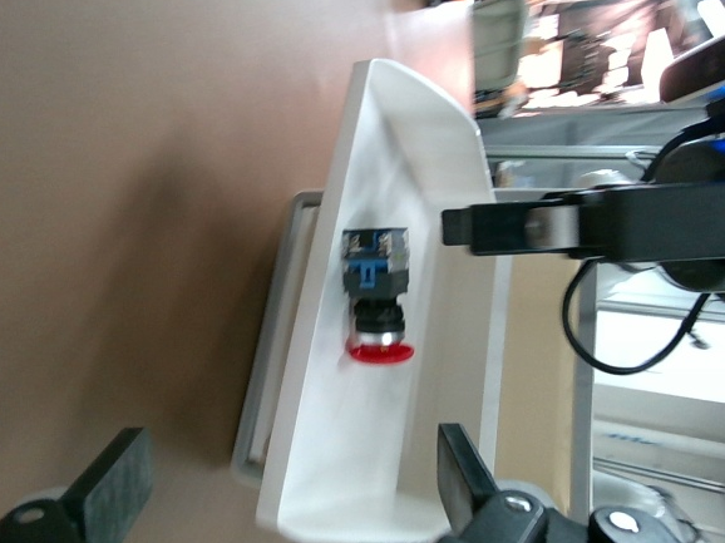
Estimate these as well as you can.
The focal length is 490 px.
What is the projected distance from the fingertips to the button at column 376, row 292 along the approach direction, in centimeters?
The approach depth from the fingertips to the button at column 376, row 292 is about 11.8 cm.
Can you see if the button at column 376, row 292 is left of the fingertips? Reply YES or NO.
NO.
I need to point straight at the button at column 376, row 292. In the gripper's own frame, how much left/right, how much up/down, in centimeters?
The alignment correction needed for the button at column 376, row 292 in the end effector's frame is 3.8 cm to the right and 2.9 cm up.
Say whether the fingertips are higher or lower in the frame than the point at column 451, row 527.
The fingertips are higher in the frame.
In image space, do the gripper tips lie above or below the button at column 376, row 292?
The gripper tips appear below the button at column 376, row 292 in the frame.
